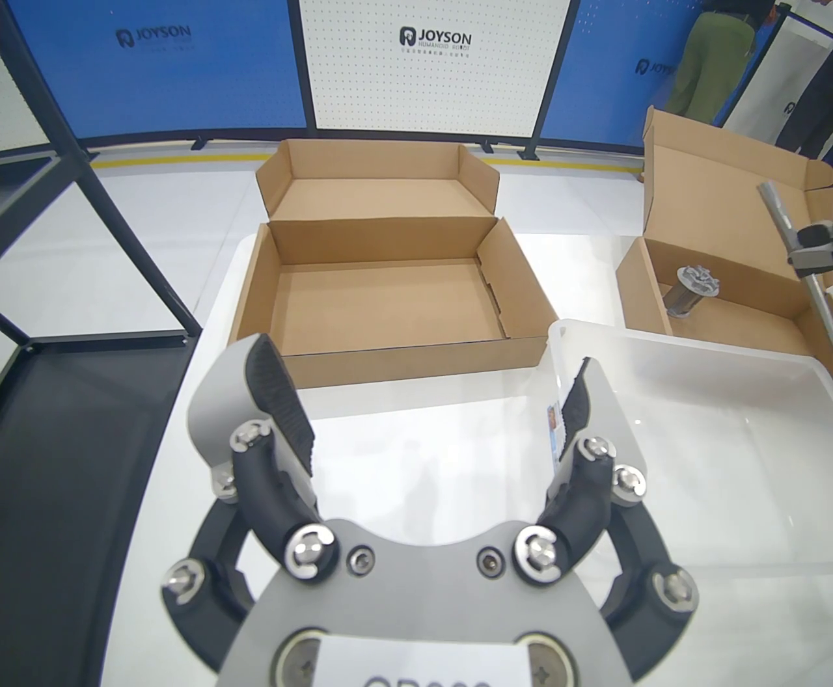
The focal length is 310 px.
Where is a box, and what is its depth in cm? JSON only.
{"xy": [382, 268], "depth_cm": 47.1}
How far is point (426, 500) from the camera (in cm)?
28.5
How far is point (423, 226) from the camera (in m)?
0.447
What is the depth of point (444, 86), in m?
1.695
